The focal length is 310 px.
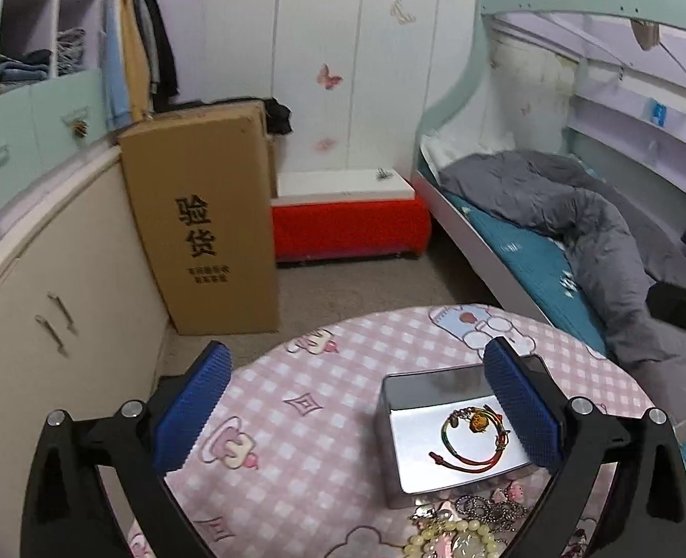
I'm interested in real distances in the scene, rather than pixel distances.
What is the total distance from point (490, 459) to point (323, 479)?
0.142 meters

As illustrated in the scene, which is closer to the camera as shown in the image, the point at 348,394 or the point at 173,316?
the point at 348,394

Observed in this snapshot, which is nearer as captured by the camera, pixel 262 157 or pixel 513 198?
pixel 262 157

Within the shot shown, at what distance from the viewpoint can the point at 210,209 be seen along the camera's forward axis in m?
0.879

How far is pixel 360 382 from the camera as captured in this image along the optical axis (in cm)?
29.0

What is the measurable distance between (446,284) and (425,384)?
4.392 feet

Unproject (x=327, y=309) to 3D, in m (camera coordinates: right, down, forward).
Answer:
(-0.065, 0.129, 1.352)

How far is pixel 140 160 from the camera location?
72.5 cm

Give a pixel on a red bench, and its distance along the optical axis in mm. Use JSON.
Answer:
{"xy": [350, 223], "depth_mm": 1403}

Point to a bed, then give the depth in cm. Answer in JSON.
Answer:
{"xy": [549, 223], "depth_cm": 101.6}

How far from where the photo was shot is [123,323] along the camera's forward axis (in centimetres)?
77.5

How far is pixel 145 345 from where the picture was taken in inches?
35.97

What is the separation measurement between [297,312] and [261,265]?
34.6 centimetres

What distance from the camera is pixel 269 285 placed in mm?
1114

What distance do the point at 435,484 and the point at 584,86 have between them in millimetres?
2336

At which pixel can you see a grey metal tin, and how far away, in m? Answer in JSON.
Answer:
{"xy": [393, 479], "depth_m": 0.174}

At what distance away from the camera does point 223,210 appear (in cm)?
89.2

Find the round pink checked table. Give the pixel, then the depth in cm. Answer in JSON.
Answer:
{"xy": [274, 428], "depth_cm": 24.9}

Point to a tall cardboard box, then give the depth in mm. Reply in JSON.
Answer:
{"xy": [202, 229], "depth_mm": 914}

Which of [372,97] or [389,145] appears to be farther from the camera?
[389,145]

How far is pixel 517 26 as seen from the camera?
1097mm

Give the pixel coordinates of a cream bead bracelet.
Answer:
(450,553)

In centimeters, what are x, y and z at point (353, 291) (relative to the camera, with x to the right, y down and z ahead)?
(4.8, 5.8, 144.4)
